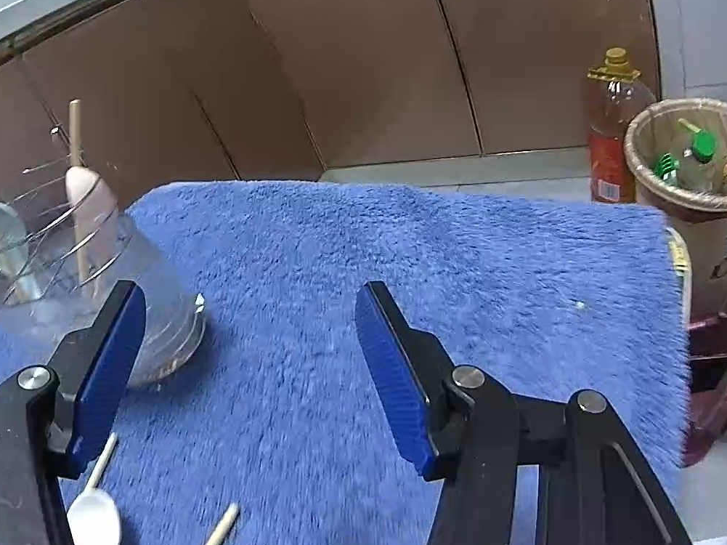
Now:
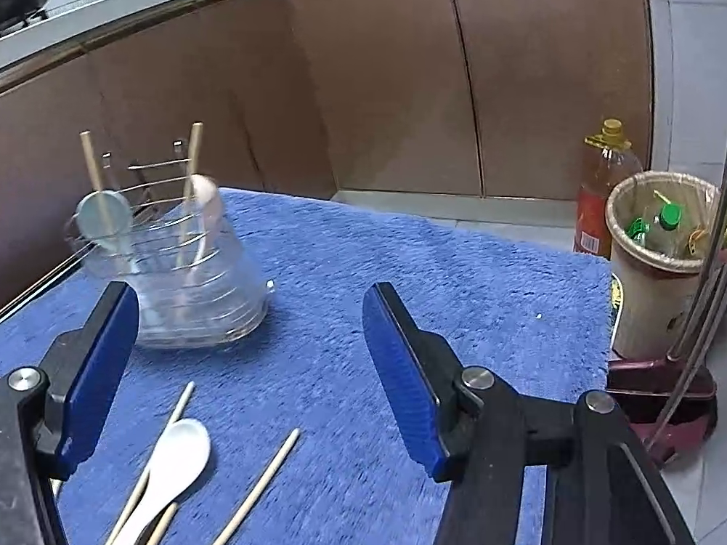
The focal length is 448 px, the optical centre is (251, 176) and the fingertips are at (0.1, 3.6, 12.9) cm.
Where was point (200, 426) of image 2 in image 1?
[109, 499]
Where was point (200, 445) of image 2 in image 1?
[110, 524]
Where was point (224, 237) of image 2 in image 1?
[121, 243]
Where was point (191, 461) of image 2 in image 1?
out of view
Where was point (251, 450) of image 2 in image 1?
[180, 529]
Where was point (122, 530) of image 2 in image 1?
out of view
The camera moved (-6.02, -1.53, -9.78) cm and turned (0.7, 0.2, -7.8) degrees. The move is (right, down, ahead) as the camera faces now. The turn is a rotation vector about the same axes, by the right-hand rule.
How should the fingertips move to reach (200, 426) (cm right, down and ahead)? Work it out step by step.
Match in image 1: (109, 499)
Lens distortion: too large to triangulate
Estimated depth ≈ 27.3 cm
Right of the camera ≈ -3.5 cm
Down from the camera ≈ 17.3 cm
Offset = (right, down, depth) − fingertips = (-3.5, 17.3, 27.3) − (0.1, 3.6, 12.9) = (-3.6, 13.7, 14.4) cm
Would the fingertips close on that exact spot? no
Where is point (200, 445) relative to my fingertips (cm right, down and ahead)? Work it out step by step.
Match in image 1: (110, 524)
Lens distortion: too large to triangulate
Estimated depth ≈ 26.2 cm
Right of the camera ≈ -3.4 cm
Down from the camera ≈ 18.2 cm
Offset = (right, down, depth) − fingertips = (-3.4, 18.2, 26.2) − (0.1, 3.6, 12.9) = (-3.5, 14.6, 13.3) cm
Would the fingertips close on that exact spot? no
